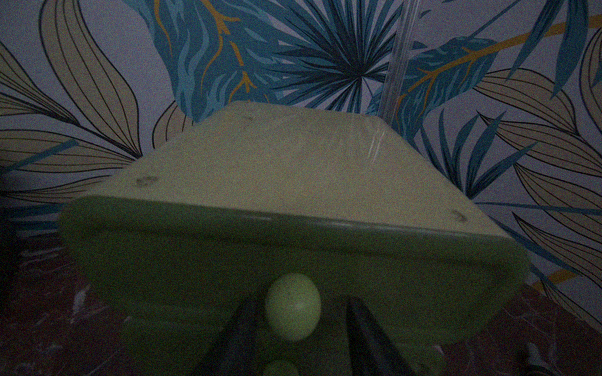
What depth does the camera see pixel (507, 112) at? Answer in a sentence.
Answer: The depth is 0.400 meters.
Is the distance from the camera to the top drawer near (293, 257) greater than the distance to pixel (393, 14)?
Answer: No.
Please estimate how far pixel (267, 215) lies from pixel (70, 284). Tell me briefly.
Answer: ~0.386 meters
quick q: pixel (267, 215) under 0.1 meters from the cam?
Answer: Yes.
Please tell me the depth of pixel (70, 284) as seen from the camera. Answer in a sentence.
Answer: The camera is 0.289 meters from pixel (70, 284).
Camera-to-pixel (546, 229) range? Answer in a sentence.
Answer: I'd estimate 0.379 meters.
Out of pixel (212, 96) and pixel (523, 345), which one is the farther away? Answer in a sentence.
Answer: Pixel (212, 96) is the more distant one.
